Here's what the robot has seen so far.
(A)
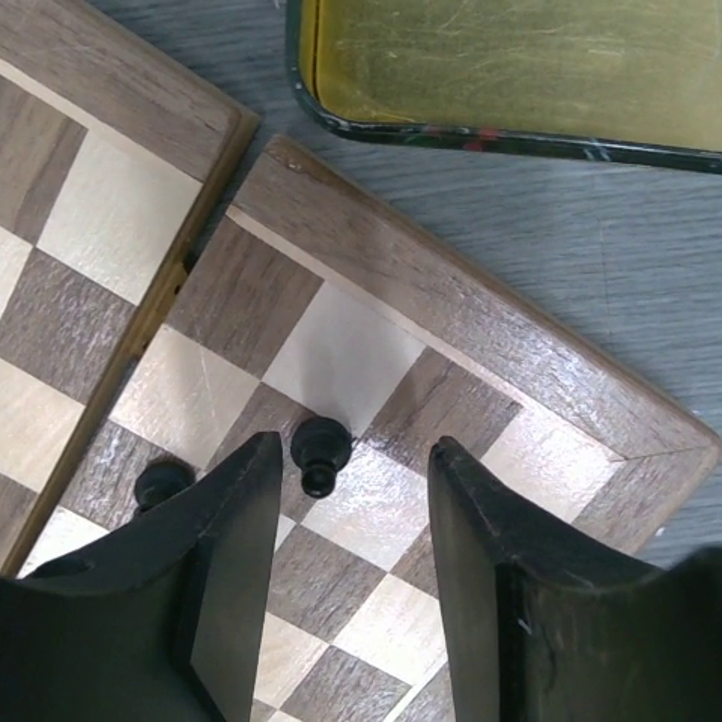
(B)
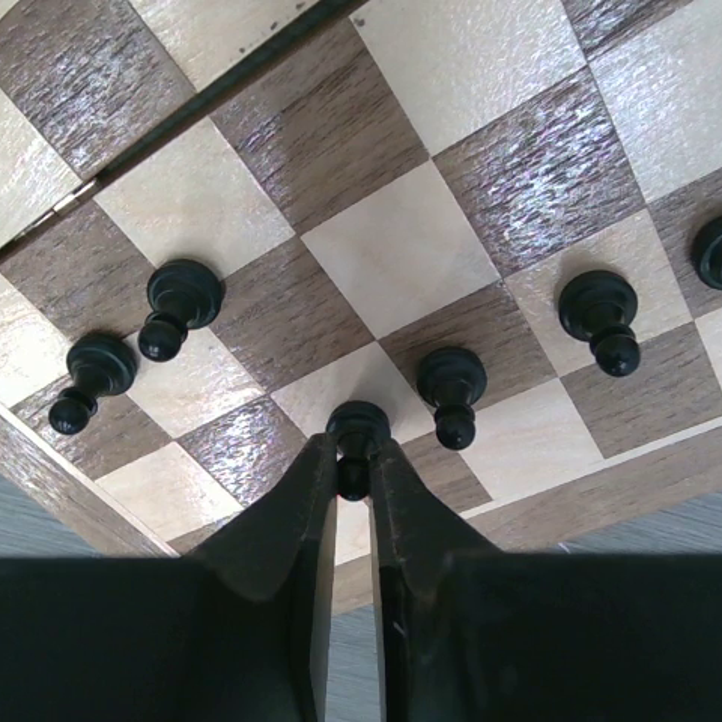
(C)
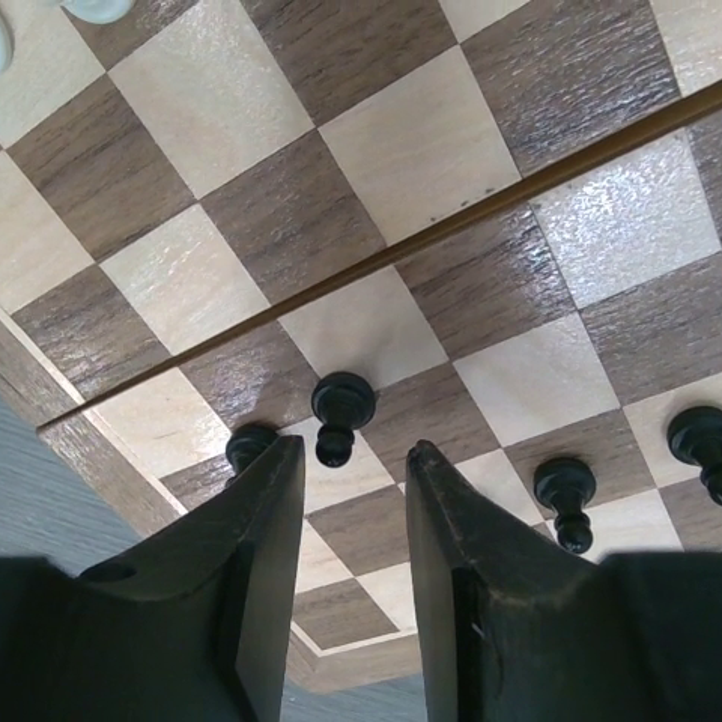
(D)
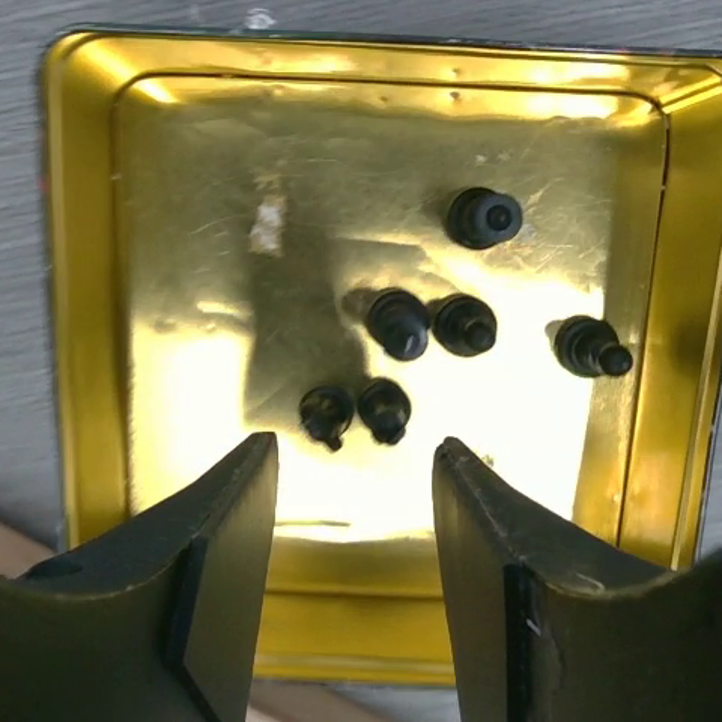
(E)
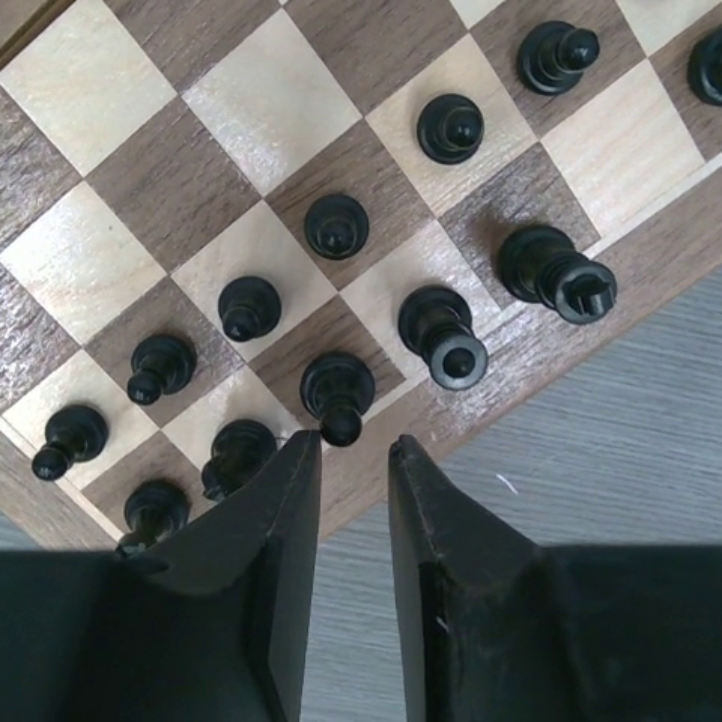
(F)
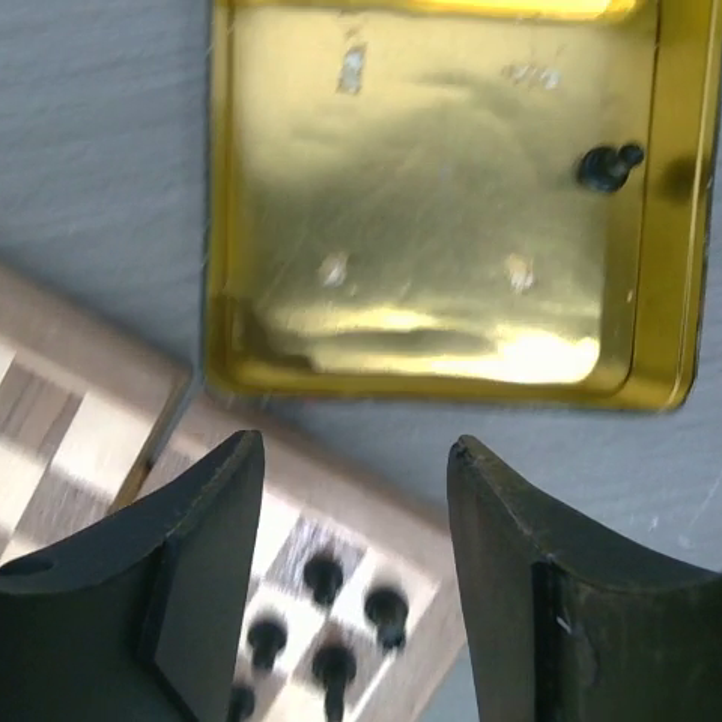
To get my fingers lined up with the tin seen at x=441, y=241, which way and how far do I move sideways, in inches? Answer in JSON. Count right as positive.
{"right_in": 1.4}
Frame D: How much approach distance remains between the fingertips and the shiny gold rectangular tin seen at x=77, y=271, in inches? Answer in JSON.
{"value_in": 1.9}
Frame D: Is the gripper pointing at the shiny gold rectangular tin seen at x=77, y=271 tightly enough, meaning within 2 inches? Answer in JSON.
{"value": false}
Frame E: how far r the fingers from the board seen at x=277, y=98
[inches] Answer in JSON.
{"value_in": 3.3}
